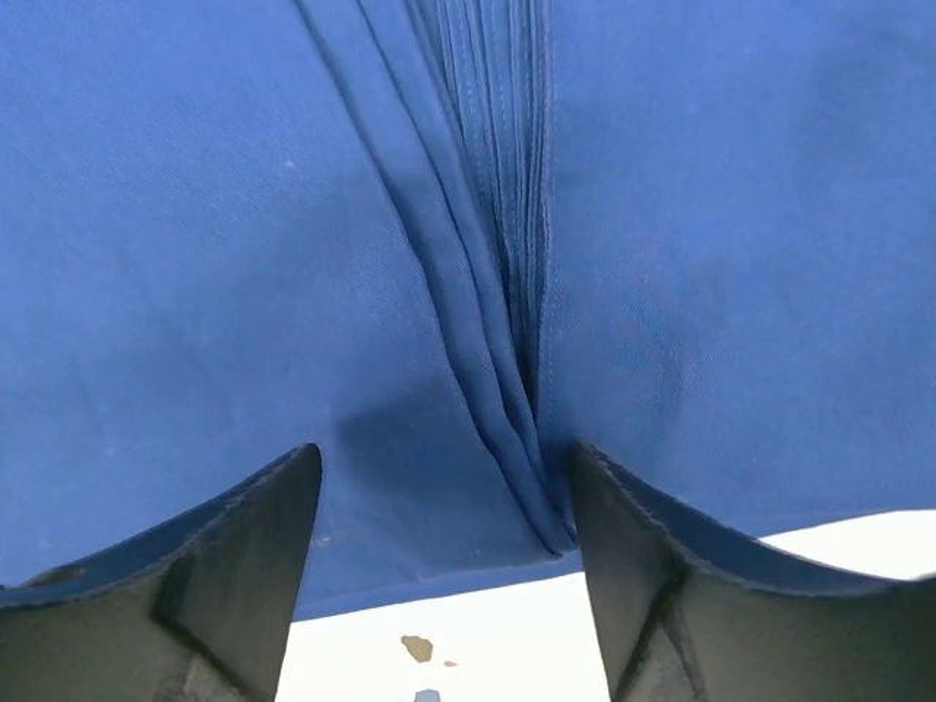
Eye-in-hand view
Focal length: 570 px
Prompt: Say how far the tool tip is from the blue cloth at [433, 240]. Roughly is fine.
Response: About 2 in.

